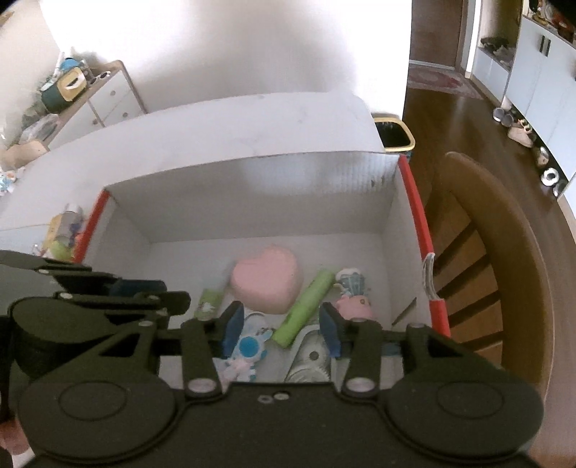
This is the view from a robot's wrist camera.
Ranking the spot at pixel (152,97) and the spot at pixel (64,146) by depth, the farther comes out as the spot at pixel (152,97).
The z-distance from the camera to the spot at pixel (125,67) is 855 millimeters.
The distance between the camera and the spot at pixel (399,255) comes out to 187 millimeters.
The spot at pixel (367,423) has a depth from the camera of 43 millimeters.
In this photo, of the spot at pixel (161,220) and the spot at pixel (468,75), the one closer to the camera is the spot at pixel (161,220).
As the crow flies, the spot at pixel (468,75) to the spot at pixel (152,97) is 2643 millimeters.
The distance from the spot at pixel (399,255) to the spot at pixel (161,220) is 222 millimeters.
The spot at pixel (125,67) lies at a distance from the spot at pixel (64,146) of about 626 millimeters.
